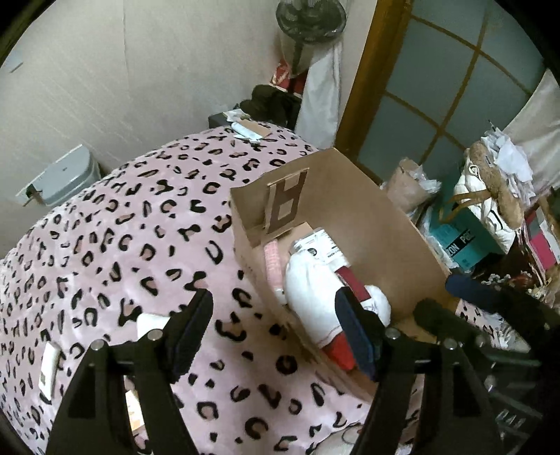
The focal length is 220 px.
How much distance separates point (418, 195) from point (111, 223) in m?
1.109

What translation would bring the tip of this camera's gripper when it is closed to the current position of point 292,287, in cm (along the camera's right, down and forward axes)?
(2.3, 3.2, 13.6)

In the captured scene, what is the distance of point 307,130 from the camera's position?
1.148 m

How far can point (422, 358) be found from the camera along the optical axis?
5.8 centimetres

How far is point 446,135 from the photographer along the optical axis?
0.788 meters

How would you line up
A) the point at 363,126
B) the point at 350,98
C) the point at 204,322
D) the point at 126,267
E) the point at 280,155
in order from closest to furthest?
1. the point at 204,322
2. the point at 126,267
3. the point at 280,155
4. the point at 350,98
5. the point at 363,126

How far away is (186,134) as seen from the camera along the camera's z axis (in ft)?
3.538

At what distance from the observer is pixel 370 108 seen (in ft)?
3.410

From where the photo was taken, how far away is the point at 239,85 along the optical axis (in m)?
1.045

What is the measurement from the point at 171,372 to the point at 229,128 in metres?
0.634

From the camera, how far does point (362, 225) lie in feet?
0.844

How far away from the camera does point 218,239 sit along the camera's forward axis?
0.337m

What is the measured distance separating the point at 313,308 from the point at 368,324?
0.572 feet

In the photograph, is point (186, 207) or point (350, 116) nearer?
point (186, 207)

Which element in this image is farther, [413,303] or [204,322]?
[413,303]

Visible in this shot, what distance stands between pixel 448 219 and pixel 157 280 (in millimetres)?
891

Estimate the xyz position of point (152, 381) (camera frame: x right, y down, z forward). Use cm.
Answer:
(-3.9, 4.8, 5.0)

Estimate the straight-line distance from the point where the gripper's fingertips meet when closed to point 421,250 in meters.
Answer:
0.167

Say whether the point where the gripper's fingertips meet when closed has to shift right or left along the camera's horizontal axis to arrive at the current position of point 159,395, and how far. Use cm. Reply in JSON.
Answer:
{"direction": "left", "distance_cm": 3.5}

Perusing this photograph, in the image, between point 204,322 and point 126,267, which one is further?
point 126,267

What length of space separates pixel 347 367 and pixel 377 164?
53.05 inches

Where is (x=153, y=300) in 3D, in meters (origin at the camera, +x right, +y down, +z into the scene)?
(-0.175, 0.094, 0.265)

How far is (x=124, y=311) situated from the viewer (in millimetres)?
246

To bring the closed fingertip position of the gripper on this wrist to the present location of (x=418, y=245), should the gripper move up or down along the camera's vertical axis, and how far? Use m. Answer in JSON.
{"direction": "up", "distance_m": 0.023}

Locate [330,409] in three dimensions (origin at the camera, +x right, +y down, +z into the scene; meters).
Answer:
(0.077, 0.237, 0.214)

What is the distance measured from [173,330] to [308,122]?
1261mm

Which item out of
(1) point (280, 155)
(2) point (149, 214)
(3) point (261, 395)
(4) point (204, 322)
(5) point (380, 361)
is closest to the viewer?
(5) point (380, 361)
